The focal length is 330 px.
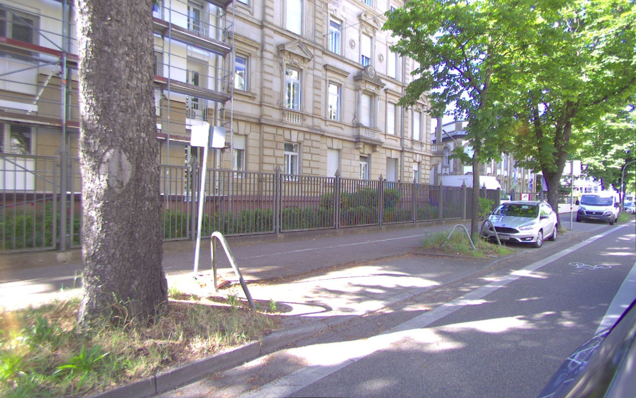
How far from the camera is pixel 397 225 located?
44.9ft

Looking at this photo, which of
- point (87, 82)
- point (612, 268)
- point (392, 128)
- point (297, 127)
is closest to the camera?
point (87, 82)

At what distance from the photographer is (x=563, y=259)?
8545mm

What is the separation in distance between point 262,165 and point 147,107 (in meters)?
13.0

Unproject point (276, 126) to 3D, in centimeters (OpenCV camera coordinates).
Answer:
(-189, -337, 1666)

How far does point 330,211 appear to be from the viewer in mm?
11578

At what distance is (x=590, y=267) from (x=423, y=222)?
7.77m

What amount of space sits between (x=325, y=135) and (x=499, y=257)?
1265cm

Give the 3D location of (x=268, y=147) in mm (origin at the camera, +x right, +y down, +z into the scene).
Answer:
(-2253, -2289, 16353)

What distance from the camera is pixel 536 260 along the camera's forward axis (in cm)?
842

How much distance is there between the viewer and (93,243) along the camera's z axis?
295 cm

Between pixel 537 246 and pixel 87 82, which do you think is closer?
pixel 87 82

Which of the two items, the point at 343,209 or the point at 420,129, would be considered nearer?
the point at 343,209

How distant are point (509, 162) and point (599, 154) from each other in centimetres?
1392

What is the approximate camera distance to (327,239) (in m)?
9.99

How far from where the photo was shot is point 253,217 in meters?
9.43

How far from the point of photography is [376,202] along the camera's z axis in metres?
15.0

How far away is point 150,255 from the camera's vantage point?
704 centimetres

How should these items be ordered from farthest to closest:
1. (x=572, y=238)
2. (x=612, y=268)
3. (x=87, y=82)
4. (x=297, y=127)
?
(x=297, y=127), (x=572, y=238), (x=612, y=268), (x=87, y=82)

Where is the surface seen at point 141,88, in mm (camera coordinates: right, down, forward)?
(-1643, -979, 3137)

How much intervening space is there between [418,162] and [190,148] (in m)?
18.0

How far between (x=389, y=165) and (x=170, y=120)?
17014mm

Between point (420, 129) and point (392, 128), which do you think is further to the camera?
point (420, 129)
